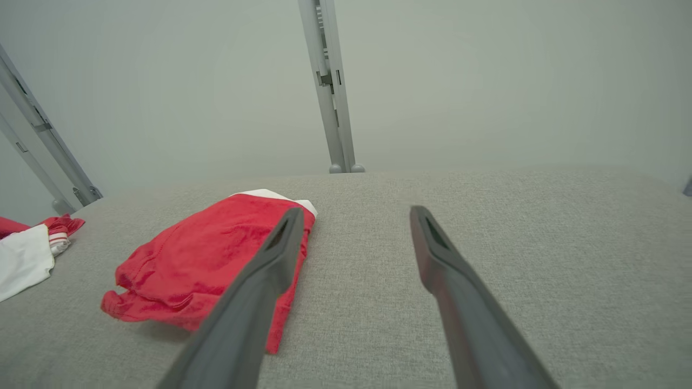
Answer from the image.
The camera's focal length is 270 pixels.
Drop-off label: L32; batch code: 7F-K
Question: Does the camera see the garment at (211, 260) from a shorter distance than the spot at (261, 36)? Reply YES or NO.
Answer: YES

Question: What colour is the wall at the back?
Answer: The wall is a pale greenish grey.

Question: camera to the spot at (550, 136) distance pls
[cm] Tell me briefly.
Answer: About 64.8 cm.

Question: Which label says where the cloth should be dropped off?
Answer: Label L32

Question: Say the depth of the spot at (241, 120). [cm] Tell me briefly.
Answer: 78.4 cm, roughly.

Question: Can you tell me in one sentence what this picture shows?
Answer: Two dark gripper fingers reach over a grey, fabric-like surface with a red and white piece of cloth on it, more red and white cloth at the left edge, and a pale wall with metal rails behind.

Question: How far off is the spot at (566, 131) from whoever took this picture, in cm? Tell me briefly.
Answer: About 63.5 cm from the camera.

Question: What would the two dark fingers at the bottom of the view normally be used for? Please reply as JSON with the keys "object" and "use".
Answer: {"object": "gripper fingers", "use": "grasping and holding things"}

